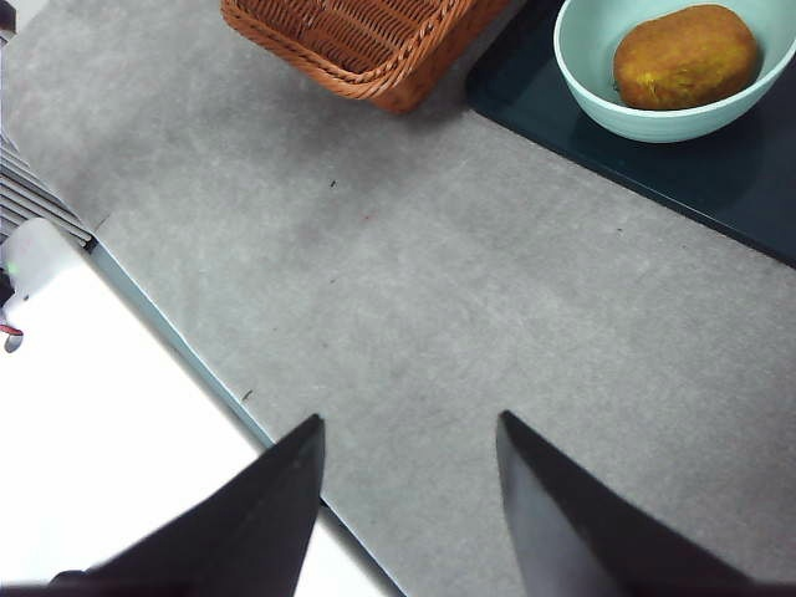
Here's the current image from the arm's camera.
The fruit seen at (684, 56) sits 28.6 cm from the camera.
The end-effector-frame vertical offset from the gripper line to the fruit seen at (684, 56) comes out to 8.3 cm up.
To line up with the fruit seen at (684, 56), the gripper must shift right.
